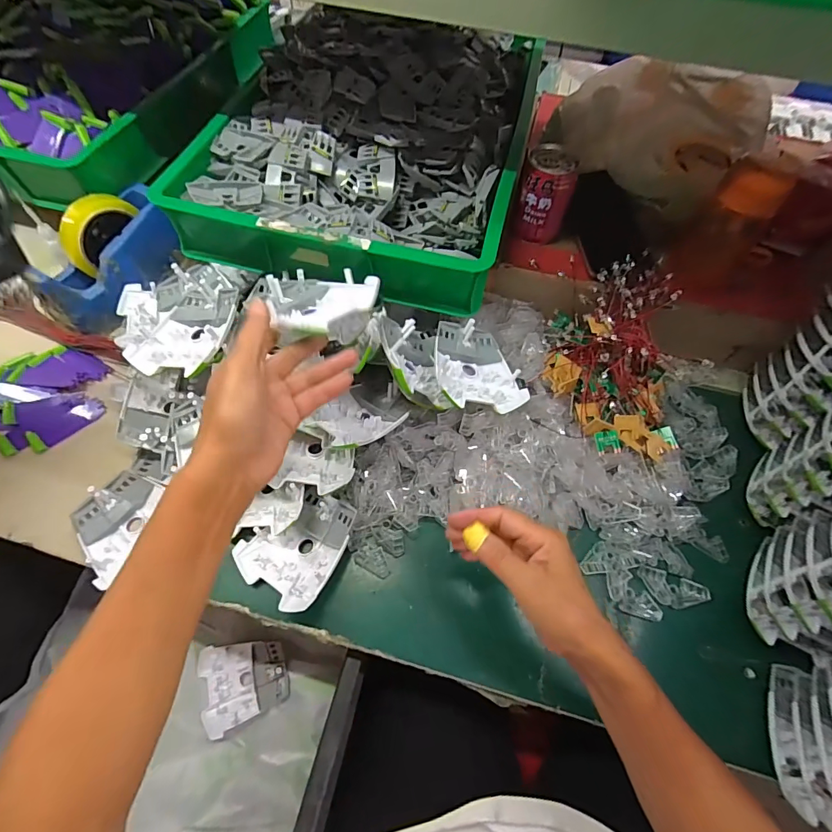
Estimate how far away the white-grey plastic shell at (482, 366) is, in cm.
45.8
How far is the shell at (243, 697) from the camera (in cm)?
56.8
